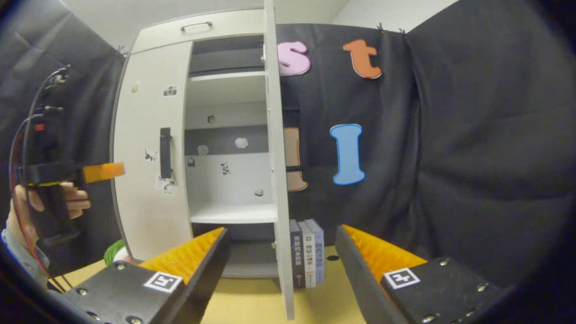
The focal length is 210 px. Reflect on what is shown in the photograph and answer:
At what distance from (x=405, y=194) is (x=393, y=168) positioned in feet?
0.589

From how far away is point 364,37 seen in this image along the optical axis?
0.898m

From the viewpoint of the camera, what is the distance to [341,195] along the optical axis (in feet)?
2.983

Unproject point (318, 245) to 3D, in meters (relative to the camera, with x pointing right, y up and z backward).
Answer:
(0.098, -0.307, -0.604)

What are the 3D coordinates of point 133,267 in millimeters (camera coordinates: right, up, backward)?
(-79, -66, -70)

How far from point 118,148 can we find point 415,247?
54.08 inches

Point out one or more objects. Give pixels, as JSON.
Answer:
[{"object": "wooden table", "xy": [254, 318]}]

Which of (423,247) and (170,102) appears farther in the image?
(423,247)

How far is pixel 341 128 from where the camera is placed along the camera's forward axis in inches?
34.91

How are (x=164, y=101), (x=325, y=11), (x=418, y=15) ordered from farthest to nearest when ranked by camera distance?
(x=325, y=11), (x=418, y=15), (x=164, y=101)

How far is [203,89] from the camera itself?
57.7 centimetres

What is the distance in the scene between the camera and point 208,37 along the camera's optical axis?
1.530 ft

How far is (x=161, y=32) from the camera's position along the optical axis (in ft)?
1.424

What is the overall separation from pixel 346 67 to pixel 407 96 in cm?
35.6

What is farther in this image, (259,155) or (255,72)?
(259,155)

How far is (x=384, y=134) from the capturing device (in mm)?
890

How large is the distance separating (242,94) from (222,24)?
0.294m

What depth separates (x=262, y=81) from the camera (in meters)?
0.572
